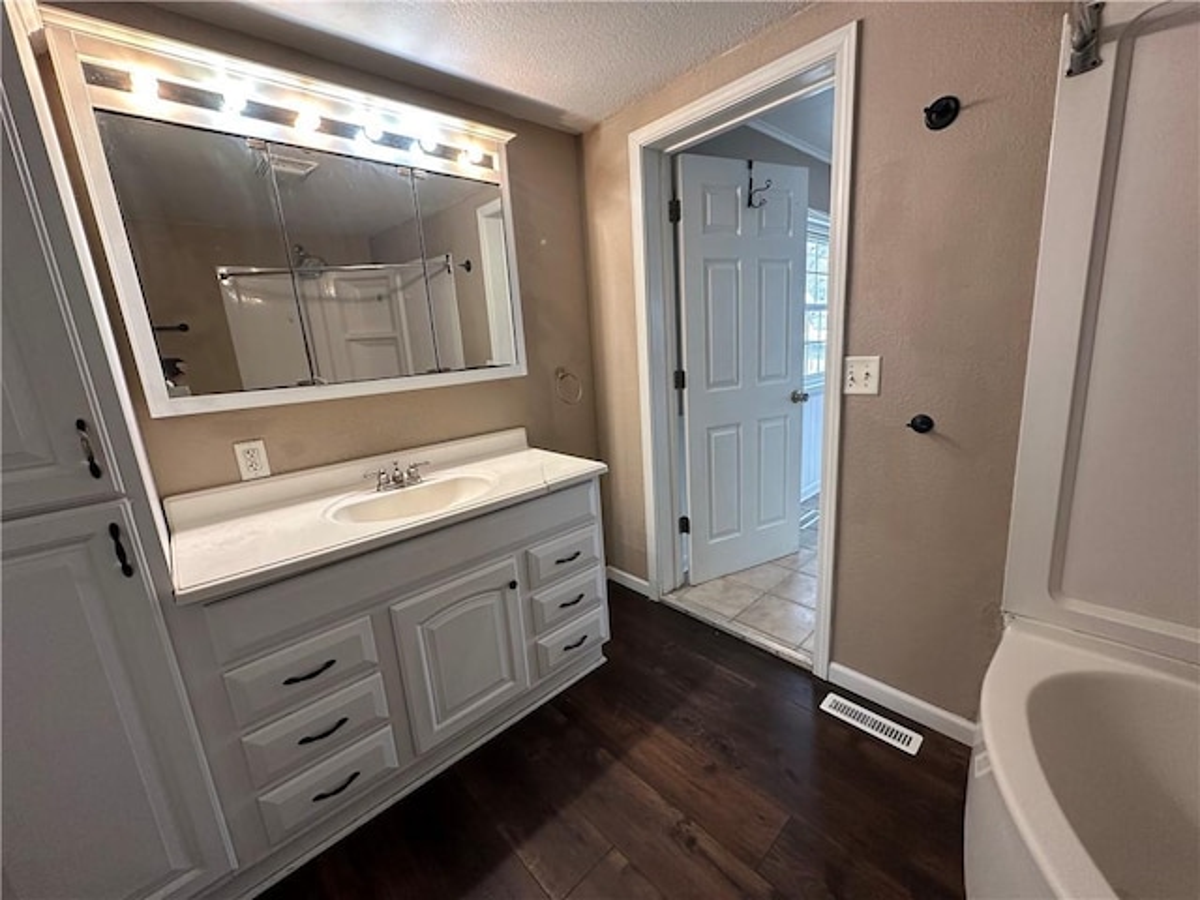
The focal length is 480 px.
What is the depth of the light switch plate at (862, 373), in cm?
143.3
